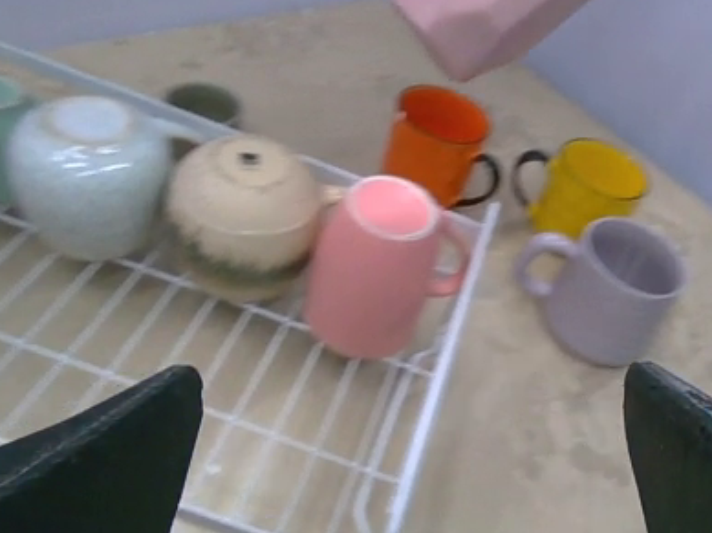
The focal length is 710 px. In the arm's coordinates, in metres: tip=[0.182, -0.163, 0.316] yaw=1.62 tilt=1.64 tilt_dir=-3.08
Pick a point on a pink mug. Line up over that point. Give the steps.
Pink mug: at (374, 277)
Going straight down, the gripper lands: below the image
Offset right in the image: about 0.016 m
Offset up in the image: about 0.213 m
Image right, in the arm's axes = (cos(yaw), sin(yaw)) = (cos(1.62), sin(1.62)) = (-0.049, 0.999)
Image up, in the arm's axes = (-sin(yaw), cos(yaw)) = (-0.999, -0.049)
Move = offset right * image right + offset up * image up = 0.016 * (-0.049, 0.999) + 0.213 * (-0.999, -0.049) = (-0.214, 0.006) m
Target = tip + move = (0.182, -0.163) + (-0.214, 0.006) = (-0.032, -0.157) m
Distance to move = sqrt((-0.214)^2 + 0.006^2) = 0.214 m
Lined up already (within 0.02 m)? 0.214 >= 0.02, so no
